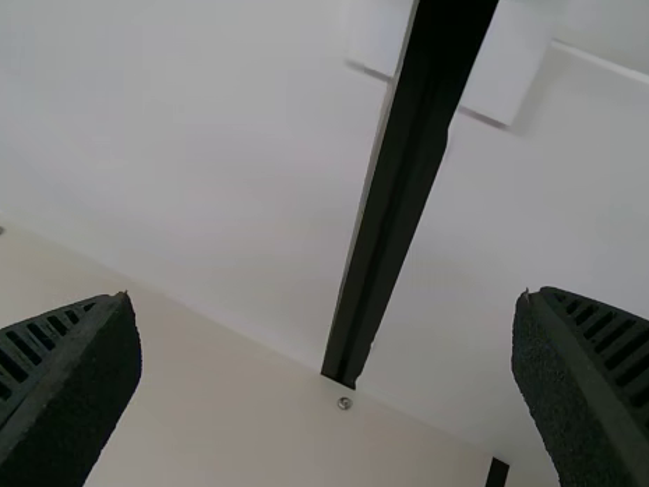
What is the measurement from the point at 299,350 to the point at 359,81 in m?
0.314

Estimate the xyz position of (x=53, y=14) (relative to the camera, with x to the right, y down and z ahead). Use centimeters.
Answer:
(-19.6, -16.6, 41.9)

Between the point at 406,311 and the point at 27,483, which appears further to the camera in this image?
the point at 406,311

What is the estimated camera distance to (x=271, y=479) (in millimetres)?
495

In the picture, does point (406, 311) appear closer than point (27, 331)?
No

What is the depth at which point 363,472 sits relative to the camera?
50.8 centimetres

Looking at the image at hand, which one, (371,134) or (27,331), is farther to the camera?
(371,134)

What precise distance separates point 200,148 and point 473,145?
219 millimetres

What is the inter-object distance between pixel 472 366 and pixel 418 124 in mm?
228

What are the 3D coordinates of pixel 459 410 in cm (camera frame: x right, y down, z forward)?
(12.9, 15.9, 50.7)

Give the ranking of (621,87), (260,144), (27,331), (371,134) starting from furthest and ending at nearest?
(260,144) > (371,134) > (621,87) > (27,331)

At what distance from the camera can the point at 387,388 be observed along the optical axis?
536 mm

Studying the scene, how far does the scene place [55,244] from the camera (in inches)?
25.17

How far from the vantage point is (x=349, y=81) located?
0.335 metres

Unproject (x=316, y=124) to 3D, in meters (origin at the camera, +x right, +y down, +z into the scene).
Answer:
(-0.005, -0.078, 0.370)

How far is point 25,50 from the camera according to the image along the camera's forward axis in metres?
0.459

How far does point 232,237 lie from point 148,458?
212 millimetres

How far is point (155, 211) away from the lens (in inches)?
20.45

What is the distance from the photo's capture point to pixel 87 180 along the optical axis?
53.8 cm

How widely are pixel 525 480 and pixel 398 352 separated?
0.635 ft

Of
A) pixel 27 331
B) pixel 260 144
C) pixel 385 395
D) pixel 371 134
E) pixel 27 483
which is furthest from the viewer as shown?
pixel 385 395

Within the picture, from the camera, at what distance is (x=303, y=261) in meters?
0.470
